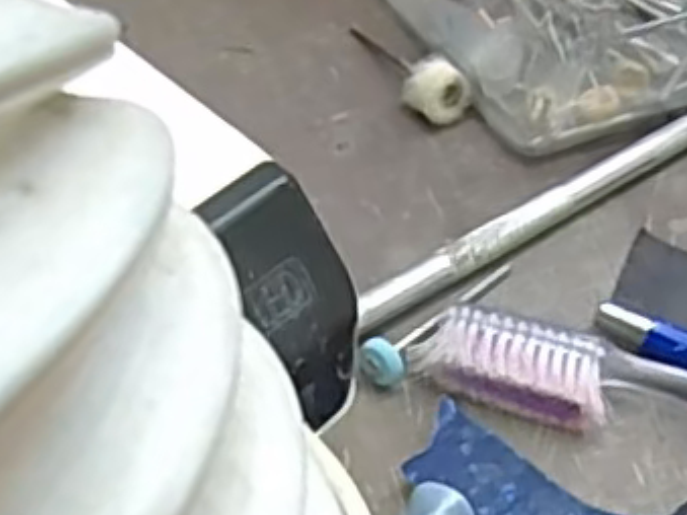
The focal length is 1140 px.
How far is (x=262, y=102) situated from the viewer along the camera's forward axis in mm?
288

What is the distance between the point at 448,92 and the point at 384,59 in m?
0.03

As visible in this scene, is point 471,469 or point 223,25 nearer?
point 471,469

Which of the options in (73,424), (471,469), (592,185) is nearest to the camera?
(73,424)

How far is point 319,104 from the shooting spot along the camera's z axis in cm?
29.1

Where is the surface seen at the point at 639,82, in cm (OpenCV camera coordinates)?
(7.7, -4.6, 29.8)

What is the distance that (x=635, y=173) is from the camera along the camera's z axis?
11.21 inches

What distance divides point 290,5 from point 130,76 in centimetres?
13.0

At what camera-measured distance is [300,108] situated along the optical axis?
0.29 m

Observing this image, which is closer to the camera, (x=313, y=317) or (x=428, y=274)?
(x=313, y=317)

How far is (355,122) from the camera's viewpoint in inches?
11.37

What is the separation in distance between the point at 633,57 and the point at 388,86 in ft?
0.22

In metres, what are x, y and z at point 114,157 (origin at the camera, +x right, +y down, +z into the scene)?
(-0.012, -0.005, 0.059)

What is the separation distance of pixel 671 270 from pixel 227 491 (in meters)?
0.22

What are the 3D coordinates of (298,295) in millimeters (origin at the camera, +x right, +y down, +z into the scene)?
(-7, 6, 183)

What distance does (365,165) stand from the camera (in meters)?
0.28

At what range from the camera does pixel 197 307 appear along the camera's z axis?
65 millimetres

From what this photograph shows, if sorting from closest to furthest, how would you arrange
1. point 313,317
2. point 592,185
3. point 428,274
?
point 313,317, point 428,274, point 592,185

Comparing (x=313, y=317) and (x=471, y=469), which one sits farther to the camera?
(x=471, y=469)

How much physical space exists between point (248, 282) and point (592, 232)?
0.12m

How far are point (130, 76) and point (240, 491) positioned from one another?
0.14 meters

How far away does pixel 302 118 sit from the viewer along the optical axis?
287 millimetres

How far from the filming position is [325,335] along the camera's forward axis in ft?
0.61
